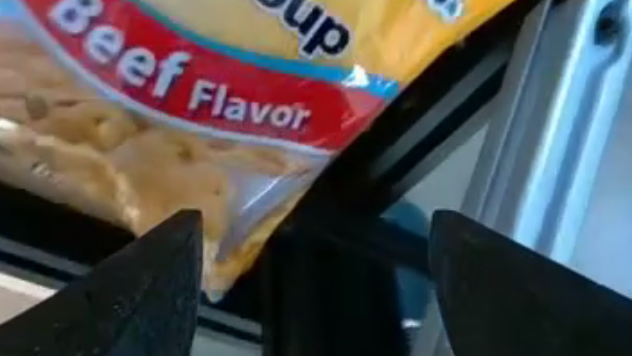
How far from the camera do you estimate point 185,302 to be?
0.091 metres

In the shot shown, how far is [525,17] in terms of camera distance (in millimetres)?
153

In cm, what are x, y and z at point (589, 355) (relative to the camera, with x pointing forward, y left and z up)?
(6.7, -2.9, -1.9)

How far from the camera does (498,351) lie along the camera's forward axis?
3.38 inches

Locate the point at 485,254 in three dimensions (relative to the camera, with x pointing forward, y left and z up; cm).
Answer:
(8.9, -2.5, -1.1)

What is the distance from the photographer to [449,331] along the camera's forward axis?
10.1 centimetres

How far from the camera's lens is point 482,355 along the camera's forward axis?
0.091m

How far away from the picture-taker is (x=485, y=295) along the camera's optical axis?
0.289 feet

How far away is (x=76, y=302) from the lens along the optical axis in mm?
68

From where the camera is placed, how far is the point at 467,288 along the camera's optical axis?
0.308 feet

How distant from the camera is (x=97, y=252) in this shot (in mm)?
211
